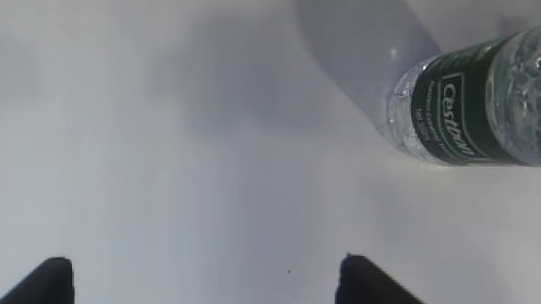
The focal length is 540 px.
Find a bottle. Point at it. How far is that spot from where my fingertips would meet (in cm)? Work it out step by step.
Where the fingertips would meet: at (206, 296), depth ≈ 12.0 cm
Bottle: at (469, 106), depth ≈ 23.6 cm
Ahead = object depth - fingertip depth = 23.6 - 12.0 = 11.6 cm
Right of the fingertips ≈ 11.7 cm
Down from the fingertips ≈ -5.3 cm
Distance = √(ahead² + right² + down²) = √(11.6² + 11.7² + (-5.3)²) = 17.3 cm
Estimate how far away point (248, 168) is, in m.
0.287
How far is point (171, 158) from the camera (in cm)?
27.9
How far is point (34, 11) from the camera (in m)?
0.268
